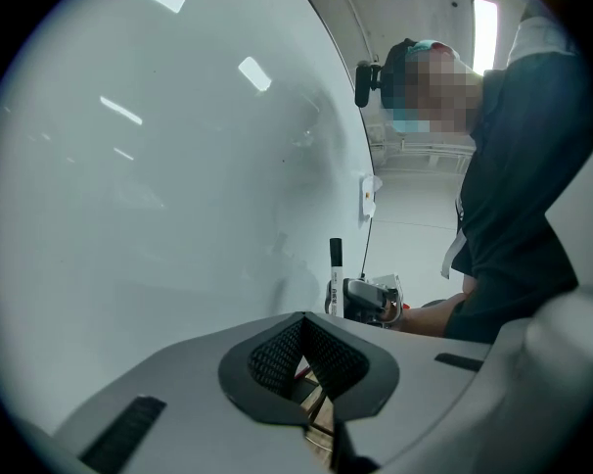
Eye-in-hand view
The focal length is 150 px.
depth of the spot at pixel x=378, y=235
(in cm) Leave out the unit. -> 204.4
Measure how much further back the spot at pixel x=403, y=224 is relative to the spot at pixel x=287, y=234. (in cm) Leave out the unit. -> 170.6
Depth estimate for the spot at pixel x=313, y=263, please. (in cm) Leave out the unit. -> 26.4
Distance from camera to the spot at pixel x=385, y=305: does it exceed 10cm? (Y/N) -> Y
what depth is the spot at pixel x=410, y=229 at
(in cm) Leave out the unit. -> 183.1
